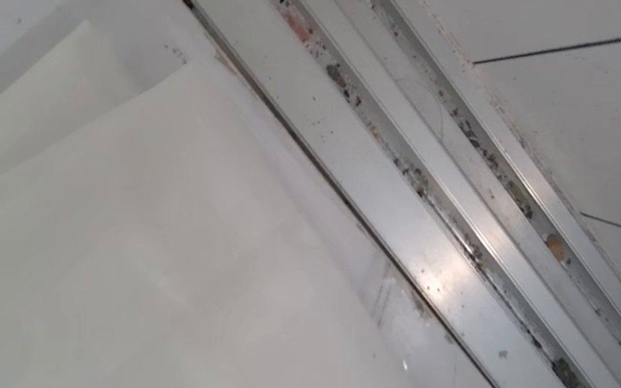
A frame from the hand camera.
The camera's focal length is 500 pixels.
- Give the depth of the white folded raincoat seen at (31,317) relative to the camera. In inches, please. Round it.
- 6 in.
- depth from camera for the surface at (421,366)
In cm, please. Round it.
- 18 cm.
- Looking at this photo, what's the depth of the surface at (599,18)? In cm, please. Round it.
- 15 cm.
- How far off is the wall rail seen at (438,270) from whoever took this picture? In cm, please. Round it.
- 19 cm.
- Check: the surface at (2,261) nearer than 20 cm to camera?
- Yes.
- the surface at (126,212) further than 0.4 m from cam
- No.
